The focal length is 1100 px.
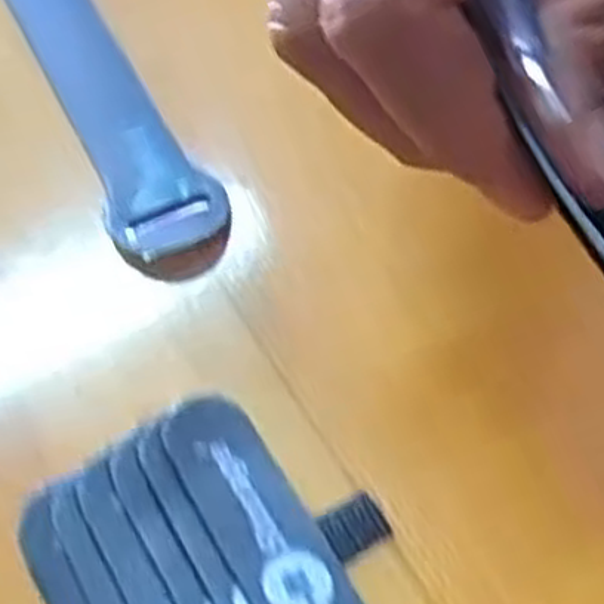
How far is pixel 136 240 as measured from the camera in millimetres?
245

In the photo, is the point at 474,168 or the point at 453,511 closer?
the point at 474,168

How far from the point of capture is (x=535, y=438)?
21.9 cm

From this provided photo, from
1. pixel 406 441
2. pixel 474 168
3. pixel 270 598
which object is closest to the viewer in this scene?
pixel 474 168

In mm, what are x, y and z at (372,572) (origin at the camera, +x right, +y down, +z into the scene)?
(13, 51, 207)

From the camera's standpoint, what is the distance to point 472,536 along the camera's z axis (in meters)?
0.21

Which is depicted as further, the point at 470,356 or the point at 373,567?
the point at 470,356

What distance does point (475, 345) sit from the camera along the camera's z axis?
9.17 inches

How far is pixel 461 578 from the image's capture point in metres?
0.20

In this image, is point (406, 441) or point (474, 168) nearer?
point (474, 168)

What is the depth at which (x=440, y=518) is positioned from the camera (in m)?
0.21

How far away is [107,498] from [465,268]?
0.09 meters

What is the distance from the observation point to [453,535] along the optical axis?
209mm

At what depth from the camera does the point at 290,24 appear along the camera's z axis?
0.18 metres

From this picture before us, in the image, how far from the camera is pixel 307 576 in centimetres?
20.3

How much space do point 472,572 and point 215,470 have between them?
0.05 metres

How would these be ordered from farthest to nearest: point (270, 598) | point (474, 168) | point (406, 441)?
1. point (406, 441)
2. point (270, 598)
3. point (474, 168)

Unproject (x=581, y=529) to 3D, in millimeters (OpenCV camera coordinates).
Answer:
(53, 43, 209)

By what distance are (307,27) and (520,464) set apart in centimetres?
9.5

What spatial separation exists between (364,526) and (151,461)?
0.04 meters

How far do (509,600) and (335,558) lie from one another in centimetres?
3.3

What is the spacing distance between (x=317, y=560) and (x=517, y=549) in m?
0.04

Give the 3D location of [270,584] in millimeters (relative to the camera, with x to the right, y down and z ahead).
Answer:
(-6, 51, 201)
